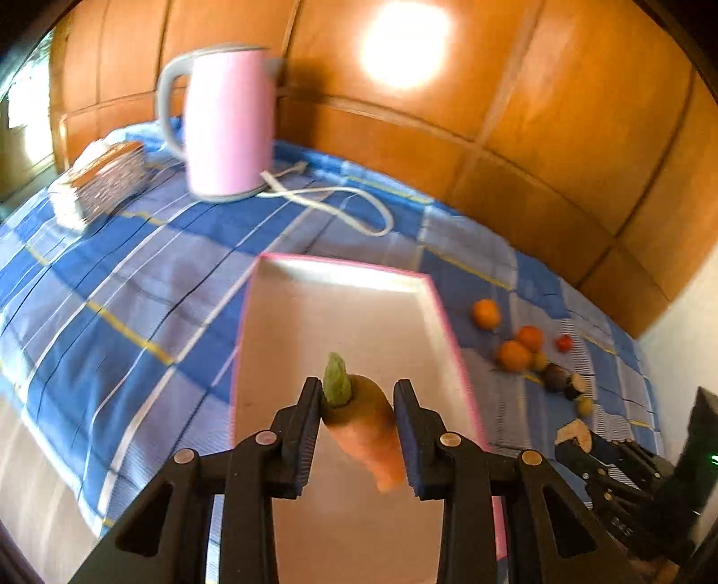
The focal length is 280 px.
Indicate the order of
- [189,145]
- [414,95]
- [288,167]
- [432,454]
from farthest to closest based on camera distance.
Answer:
[288,167], [414,95], [189,145], [432,454]

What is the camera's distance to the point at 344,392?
10.4cm

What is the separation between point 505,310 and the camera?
0.37m

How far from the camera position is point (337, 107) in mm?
399

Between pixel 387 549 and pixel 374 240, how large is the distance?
13.93 inches

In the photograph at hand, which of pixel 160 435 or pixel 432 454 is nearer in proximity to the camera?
pixel 432 454

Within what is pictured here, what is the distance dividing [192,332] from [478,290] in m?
0.36

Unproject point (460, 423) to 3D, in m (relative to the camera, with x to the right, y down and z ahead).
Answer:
(0.092, 0.098, 0.218)

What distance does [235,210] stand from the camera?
1.145 feet

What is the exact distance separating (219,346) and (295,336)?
0.07 meters

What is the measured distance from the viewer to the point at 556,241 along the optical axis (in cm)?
45.8

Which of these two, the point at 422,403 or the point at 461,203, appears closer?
the point at 422,403

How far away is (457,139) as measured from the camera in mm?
396

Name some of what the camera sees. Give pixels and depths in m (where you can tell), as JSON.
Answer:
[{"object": "shallow pink-rimmed tray", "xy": [310, 324], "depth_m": 0.255}, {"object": "orange carrot", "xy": [366, 426], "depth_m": 0.101}, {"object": "white cord", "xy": [334, 210]}, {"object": "pink kettle", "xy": [226, 121], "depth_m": 0.268}]

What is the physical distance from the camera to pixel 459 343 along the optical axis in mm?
296

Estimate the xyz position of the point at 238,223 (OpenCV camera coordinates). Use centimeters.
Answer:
(-15.8, -11.9, 33.0)

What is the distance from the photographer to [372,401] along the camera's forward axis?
0.347 feet

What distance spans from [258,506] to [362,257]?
0.32 m
